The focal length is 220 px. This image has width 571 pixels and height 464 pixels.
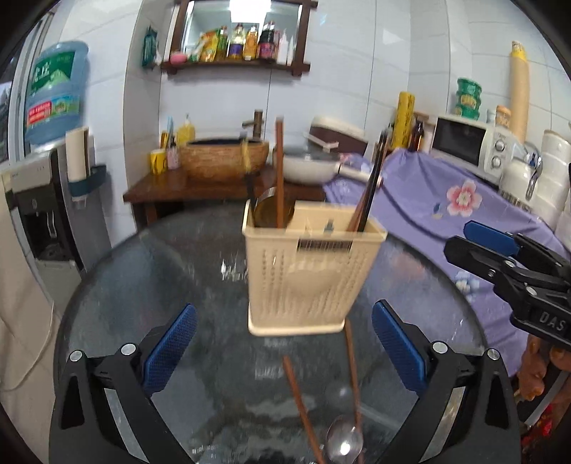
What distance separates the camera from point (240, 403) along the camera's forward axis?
0.184 m

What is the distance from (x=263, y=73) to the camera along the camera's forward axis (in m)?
0.897

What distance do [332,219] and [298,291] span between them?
0.097 m

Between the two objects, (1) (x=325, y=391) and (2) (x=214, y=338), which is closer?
(1) (x=325, y=391)

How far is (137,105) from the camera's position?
24.81 inches

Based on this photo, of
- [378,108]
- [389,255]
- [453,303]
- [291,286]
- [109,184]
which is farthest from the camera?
[378,108]

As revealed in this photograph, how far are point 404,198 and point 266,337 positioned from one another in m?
0.779

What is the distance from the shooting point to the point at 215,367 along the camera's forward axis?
0.718ft

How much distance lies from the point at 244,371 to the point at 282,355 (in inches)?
2.04

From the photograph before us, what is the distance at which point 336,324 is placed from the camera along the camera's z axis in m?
0.280

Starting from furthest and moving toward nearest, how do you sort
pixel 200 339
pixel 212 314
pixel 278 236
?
pixel 212 314, pixel 200 339, pixel 278 236

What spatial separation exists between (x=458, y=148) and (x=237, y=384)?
1.142 m

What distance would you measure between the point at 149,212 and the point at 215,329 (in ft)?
2.217

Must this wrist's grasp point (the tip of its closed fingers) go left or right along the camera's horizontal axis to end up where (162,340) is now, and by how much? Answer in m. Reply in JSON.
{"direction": "left", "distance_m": 0.049}

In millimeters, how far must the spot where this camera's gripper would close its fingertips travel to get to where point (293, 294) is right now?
106

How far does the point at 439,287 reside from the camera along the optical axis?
37.9cm

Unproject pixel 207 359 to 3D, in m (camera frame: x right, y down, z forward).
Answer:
(-0.094, 0.145, 0.225)

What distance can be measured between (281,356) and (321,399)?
7.4 cm

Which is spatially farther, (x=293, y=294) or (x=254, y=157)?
(x=254, y=157)

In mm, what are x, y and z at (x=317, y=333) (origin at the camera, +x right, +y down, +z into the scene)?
(45, 128, 279)

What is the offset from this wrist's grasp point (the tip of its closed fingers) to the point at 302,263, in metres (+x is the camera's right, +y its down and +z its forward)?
(0.016, -0.013, 0.077)

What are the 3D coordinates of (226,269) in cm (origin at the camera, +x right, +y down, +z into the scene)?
(-10.4, 5.3, 37.7)

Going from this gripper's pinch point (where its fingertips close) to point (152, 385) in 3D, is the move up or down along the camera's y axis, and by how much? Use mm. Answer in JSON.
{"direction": "down", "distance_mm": 18}

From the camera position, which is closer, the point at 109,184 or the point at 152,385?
the point at 152,385

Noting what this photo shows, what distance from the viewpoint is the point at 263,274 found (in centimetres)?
21.2

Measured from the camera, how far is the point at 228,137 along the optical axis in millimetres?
981

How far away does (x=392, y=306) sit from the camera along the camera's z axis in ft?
1.088
